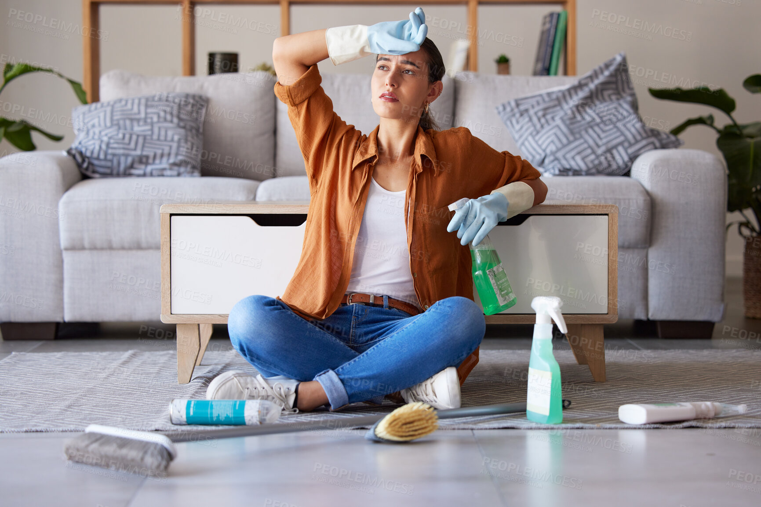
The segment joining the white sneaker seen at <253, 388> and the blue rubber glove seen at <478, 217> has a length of 0.61m.
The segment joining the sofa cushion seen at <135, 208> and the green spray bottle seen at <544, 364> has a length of 1.48m.
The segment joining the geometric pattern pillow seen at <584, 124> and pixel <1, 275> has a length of 1.87m.
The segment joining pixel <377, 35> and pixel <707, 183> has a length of 1.35m.
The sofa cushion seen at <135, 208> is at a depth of 3.14m.
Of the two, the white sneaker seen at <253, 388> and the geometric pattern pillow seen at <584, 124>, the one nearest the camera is the white sneaker.
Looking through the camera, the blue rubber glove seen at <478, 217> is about 2.34m away.
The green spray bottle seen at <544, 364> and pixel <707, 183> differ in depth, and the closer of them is the green spray bottle seen at <544, 364>.
